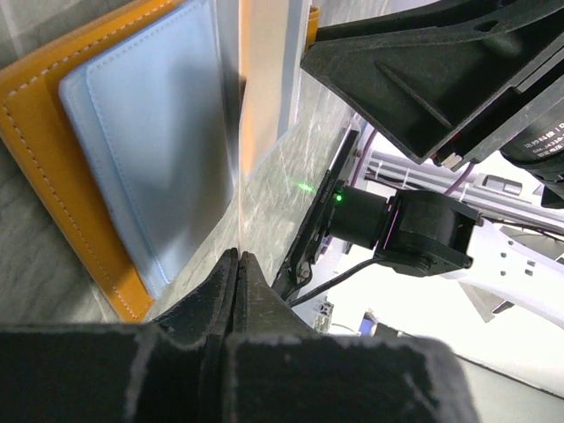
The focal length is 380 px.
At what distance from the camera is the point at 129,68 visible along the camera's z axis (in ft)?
0.305

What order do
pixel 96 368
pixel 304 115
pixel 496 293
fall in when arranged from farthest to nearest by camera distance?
pixel 496 293 > pixel 304 115 > pixel 96 368

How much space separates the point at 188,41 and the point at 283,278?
0.992 feet

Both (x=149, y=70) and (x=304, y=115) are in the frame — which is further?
(x=304, y=115)

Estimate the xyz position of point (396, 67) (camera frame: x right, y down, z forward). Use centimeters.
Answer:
(5.5, -6.9, 18.7)

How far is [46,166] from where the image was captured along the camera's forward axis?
0.276 ft

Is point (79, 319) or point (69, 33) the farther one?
point (79, 319)

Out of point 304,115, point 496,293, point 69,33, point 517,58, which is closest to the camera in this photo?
point 69,33

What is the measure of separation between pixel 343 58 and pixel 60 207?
0.491 feet

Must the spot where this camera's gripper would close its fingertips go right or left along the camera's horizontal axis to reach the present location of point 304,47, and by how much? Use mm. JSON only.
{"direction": "right", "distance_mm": 27}

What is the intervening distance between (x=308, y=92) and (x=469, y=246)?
0.777 ft

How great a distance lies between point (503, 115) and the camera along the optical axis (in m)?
0.186

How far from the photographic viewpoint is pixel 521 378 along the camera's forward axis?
8.847 ft

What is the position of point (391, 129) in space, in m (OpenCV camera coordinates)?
(0.057, -0.043, 0.205)

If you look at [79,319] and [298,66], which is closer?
[79,319]

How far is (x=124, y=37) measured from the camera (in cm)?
9.2

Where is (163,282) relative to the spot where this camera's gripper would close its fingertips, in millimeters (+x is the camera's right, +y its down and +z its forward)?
(-29, 8, -8)

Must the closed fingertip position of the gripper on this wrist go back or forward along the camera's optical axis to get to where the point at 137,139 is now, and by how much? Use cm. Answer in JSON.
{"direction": "back", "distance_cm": 4.4}

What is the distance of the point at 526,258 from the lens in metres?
0.397

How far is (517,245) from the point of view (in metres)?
0.404

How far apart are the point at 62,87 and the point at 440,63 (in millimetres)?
164

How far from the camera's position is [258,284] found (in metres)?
0.106

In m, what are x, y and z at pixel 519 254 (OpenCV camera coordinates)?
(0.239, 0.043, 0.397)

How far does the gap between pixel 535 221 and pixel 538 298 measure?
395 millimetres

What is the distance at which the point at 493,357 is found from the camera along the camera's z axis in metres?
2.670

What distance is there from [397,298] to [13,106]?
2.785m

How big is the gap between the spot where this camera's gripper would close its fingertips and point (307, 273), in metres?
0.283
